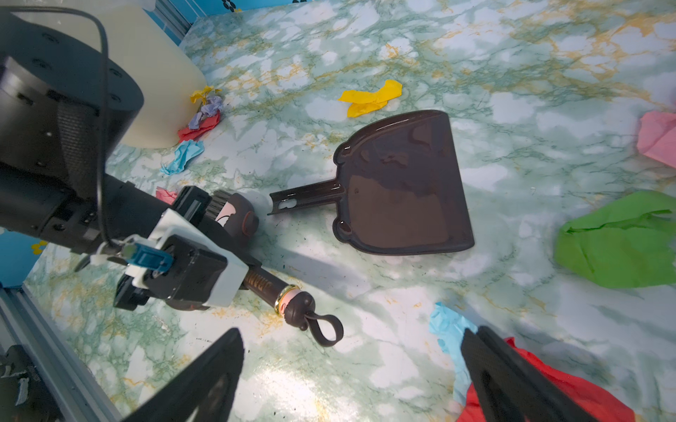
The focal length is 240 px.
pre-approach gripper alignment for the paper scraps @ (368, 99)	Right: 2 centimetres; up: 6 centimetres.
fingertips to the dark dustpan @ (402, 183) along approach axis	20 centimetres.
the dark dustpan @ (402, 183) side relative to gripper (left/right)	Right.
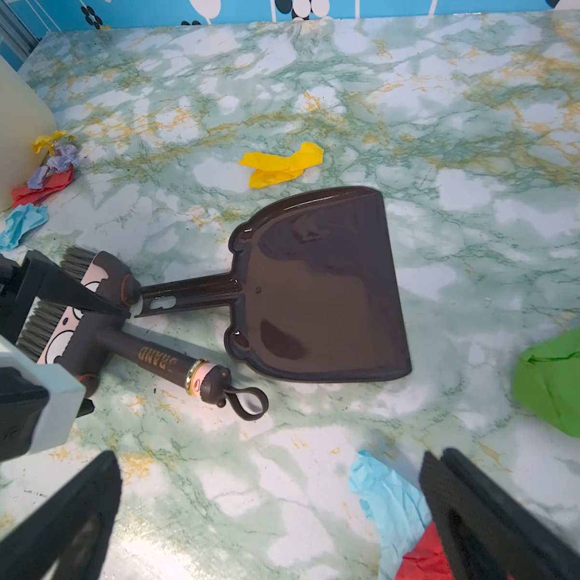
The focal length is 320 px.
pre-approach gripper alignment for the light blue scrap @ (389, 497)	Right: 7 centimetres; down: 12 centimetres.
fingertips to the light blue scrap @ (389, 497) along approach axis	6 centimetres.
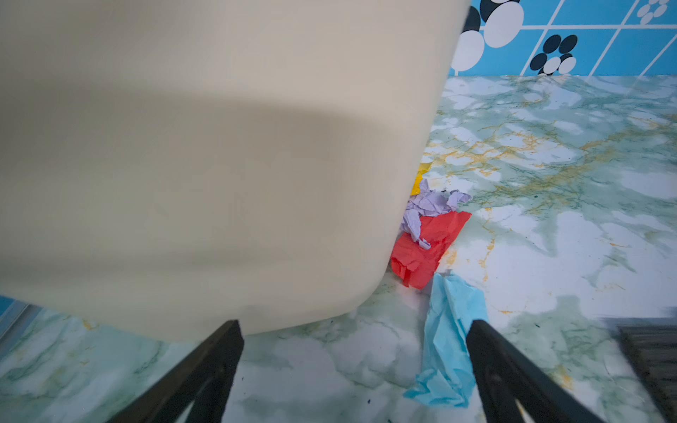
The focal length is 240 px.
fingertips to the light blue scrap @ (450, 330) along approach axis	4 centimetres.
